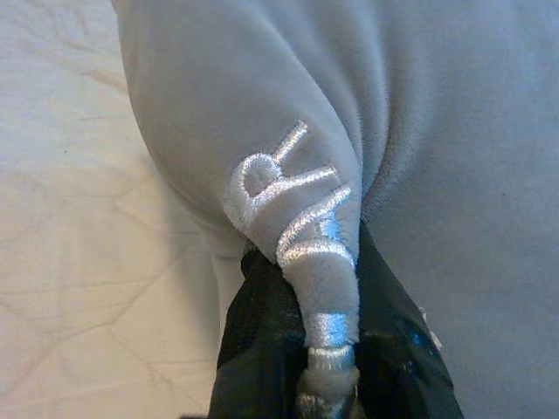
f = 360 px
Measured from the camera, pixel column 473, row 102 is 10.6 cm away.
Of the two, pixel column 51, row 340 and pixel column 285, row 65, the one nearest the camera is pixel column 285, row 65.
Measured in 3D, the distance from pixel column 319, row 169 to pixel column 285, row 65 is 3.5 cm.
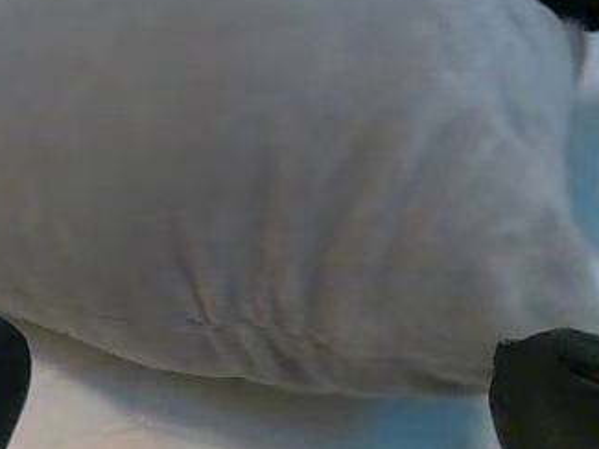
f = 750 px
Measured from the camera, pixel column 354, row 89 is 18.6 cm away.
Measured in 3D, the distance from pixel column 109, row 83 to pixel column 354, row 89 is 6.5 cm.
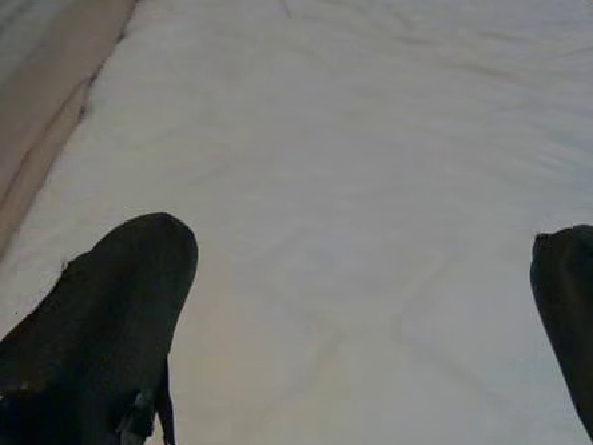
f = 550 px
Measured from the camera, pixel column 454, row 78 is 60.4 cm away.
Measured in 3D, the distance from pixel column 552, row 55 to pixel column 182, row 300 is 66.7 cm.
